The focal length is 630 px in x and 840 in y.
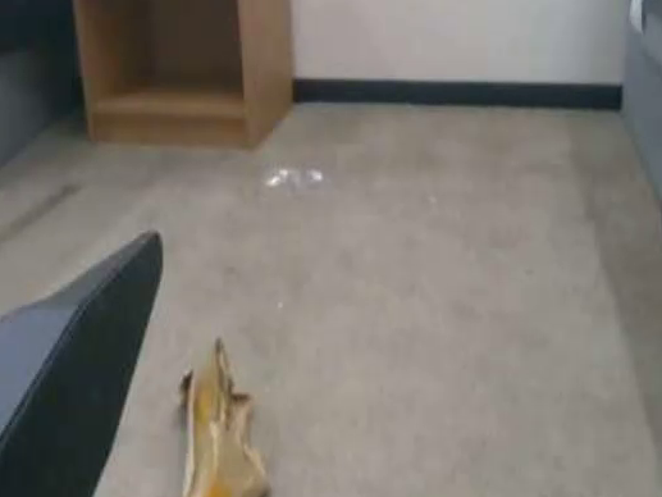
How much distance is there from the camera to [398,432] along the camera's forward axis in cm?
66.5

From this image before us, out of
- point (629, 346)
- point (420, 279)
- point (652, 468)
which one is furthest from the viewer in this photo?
point (420, 279)

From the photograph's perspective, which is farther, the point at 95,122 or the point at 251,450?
the point at 95,122

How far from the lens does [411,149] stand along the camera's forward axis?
1.330 meters

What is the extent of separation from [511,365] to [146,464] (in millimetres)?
405

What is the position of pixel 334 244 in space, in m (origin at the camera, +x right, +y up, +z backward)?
(0.008, 0.007, -1.008)

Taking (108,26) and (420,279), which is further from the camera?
(108,26)

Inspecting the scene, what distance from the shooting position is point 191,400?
64.3 centimetres

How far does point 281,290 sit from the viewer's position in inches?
35.57

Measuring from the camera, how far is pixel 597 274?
2.899 ft

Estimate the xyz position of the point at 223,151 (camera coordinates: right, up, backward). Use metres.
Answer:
(-0.231, 0.160, -1.371)

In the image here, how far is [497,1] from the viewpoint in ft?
4.815

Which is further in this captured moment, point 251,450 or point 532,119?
point 532,119

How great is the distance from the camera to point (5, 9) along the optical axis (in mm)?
1299

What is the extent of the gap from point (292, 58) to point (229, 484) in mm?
1172

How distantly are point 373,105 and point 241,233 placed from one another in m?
0.656

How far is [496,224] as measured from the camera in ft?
3.395

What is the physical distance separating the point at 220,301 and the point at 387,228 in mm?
298

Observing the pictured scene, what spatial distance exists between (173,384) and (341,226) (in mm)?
393

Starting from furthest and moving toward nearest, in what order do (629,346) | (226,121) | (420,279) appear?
(226,121)
(420,279)
(629,346)

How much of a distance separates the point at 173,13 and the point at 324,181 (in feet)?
2.186

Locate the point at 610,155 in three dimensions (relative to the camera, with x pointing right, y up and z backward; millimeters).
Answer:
(569, 142, -1243)

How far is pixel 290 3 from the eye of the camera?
1.579 meters
